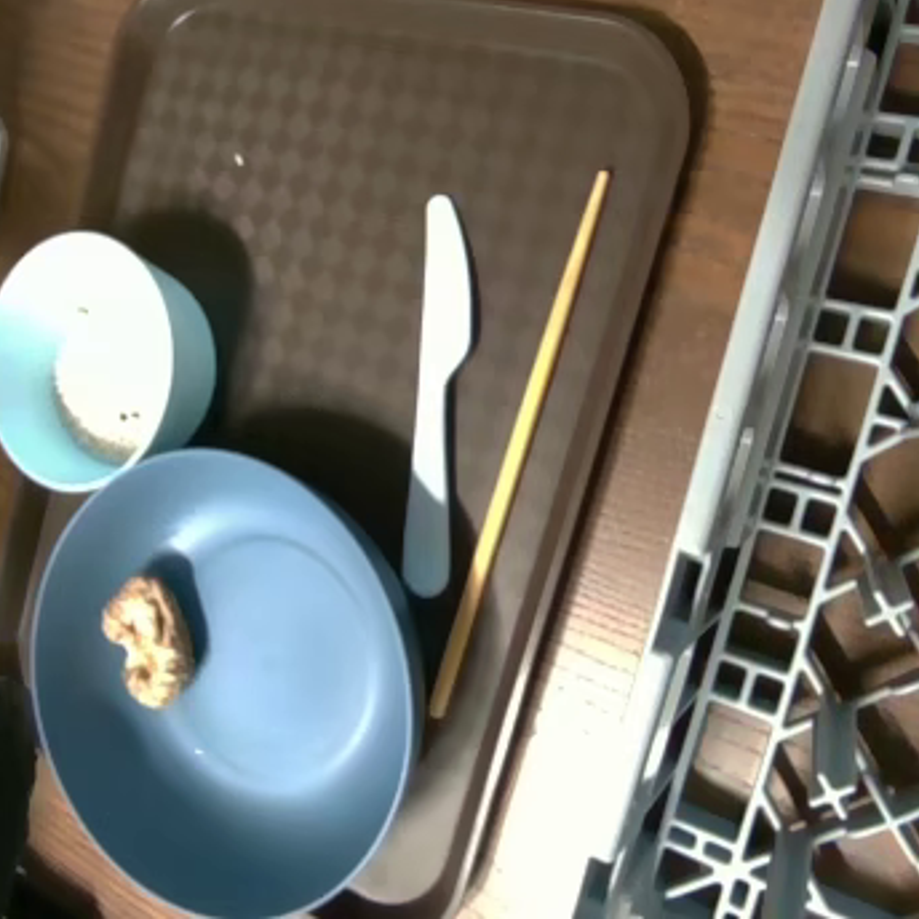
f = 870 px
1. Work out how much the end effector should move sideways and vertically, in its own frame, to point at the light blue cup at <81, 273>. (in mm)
The alignment correction needed for the light blue cup at <81, 273> in gripper coordinates is 204 mm left and 35 mm down.
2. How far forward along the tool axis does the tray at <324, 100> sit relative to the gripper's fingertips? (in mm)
About 357 mm.
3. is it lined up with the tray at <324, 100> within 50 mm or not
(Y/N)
N
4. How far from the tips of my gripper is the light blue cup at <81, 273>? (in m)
About 0.407 m from the light blue cup at <81, 273>.
